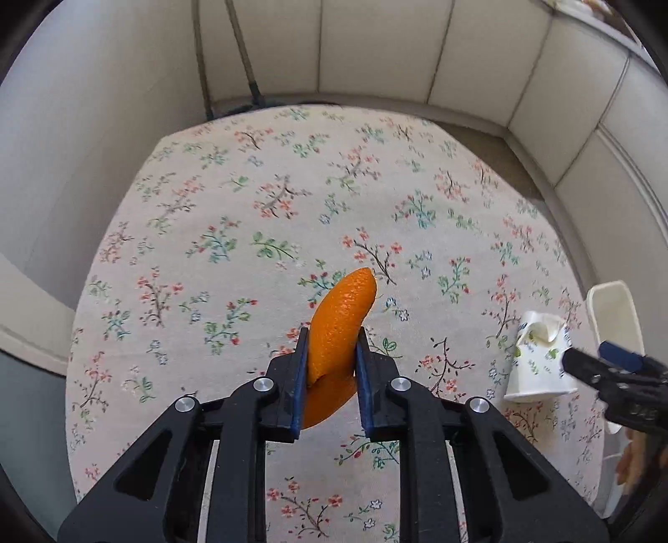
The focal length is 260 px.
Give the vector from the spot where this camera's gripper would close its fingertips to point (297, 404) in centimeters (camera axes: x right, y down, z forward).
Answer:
(-1.1, 0.7, -5.8)

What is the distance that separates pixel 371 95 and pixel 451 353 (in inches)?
35.51

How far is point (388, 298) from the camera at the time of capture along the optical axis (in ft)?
0.68

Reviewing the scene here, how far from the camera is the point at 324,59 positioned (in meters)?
0.62

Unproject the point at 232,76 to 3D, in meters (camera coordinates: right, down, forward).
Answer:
(-0.344, -0.666, 0.635)

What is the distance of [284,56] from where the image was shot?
1.959 ft

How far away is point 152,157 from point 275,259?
286mm

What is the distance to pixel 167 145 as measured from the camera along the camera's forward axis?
0.978 ft

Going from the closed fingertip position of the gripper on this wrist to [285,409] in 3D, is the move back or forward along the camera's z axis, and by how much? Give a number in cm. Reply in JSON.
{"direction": "back", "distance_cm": 6.0}

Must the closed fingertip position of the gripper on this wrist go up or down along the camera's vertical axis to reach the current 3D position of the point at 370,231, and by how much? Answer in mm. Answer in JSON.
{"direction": "up", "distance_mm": 73}

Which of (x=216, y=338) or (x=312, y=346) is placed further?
(x=216, y=338)

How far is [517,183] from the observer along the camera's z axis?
0.72 metres

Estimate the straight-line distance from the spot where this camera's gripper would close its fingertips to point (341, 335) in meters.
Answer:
0.03

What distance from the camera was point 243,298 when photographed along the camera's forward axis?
0.20 meters

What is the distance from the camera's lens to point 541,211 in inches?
26.50

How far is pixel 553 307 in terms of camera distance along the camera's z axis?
0.21m

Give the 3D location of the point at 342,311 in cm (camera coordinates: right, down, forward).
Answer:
(0.4, 1.6, 10.9)

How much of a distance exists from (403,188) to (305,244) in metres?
0.12

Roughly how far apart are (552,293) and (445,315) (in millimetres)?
159

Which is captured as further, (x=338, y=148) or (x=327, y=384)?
(x=338, y=148)

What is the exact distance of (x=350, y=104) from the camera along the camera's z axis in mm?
800

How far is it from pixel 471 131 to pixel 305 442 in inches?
46.14

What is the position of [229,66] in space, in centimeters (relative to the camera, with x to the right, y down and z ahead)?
(-34.5, -68.6, 59.8)

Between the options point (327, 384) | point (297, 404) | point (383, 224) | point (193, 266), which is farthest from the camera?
point (383, 224)

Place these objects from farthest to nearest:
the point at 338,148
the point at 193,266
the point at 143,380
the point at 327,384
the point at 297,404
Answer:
the point at 338,148, the point at 193,266, the point at 143,380, the point at 327,384, the point at 297,404

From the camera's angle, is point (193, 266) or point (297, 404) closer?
point (297, 404)

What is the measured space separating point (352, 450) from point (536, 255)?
29.0 centimetres
